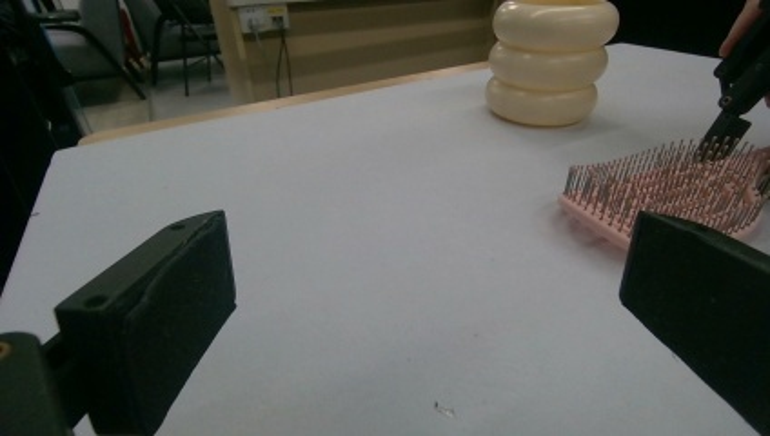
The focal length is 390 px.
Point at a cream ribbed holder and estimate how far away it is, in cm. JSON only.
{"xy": [554, 33], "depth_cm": 31.1}
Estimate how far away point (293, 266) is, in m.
0.21
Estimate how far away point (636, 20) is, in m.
1.20
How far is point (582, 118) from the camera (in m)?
0.36
